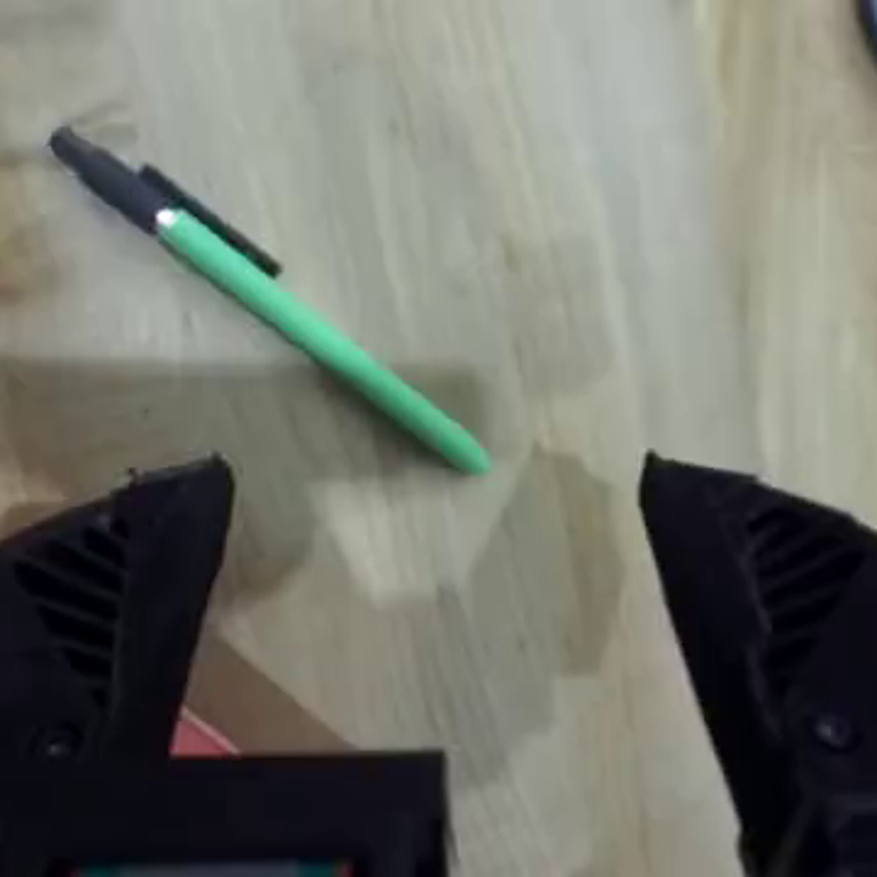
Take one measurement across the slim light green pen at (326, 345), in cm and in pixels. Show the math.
Physical span ≈ 11.5 cm
Edge pixels: (156, 213), (485, 469)
Apparent span = √((485 − 156)² + (469 − 213)²) = 417 px
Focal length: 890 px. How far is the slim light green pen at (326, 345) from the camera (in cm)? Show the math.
Depth = focal length × physical span ÷ apparent span = 890 × 11.5 ÷ 417 = 24.5 cm
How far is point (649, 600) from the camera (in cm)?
29.4
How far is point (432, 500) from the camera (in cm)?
26.6
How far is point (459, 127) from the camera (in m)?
0.265
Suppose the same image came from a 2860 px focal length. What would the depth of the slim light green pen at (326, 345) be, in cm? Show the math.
Depth = focal length × physical span ÷ apparent span = 2860 × 11.5 ÷ 417 = 78.9 cm
